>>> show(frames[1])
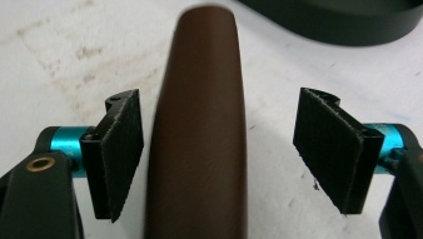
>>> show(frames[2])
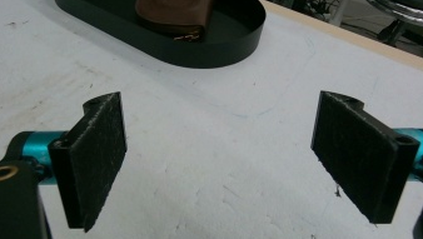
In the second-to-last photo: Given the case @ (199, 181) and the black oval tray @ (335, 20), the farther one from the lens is the black oval tray.
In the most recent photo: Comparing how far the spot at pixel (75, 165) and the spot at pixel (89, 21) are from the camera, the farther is the spot at pixel (89, 21).
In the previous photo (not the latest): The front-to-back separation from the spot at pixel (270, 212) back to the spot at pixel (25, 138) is 1in.
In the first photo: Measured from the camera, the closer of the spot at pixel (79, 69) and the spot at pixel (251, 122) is the spot at pixel (251, 122).
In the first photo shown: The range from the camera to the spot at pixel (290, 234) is 5in.
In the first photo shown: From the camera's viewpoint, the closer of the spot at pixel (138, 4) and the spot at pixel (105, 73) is the spot at pixel (105, 73).
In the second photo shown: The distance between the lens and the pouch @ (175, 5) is 12in.
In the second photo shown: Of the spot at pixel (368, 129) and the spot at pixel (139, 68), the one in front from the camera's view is the spot at pixel (368, 129).
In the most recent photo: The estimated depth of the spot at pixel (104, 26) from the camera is 12in.
